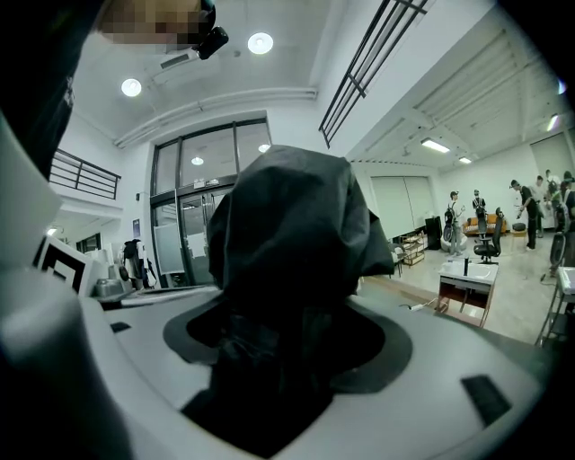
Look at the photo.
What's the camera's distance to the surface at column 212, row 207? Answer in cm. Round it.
Roughly 301 centimeters
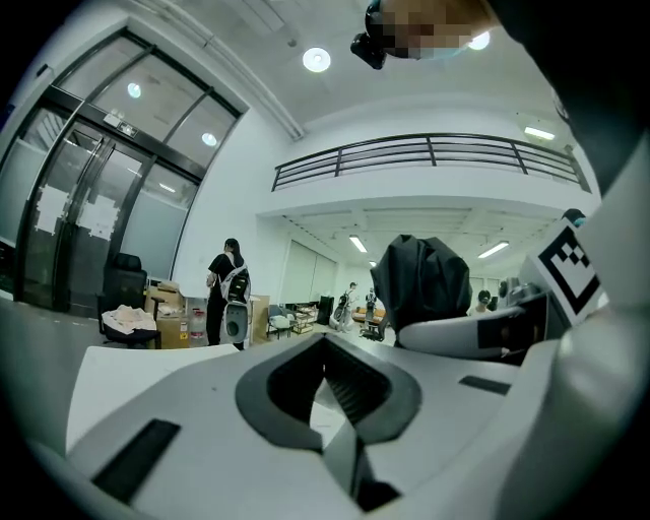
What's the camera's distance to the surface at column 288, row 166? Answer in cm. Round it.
Roughly 311 centimeters
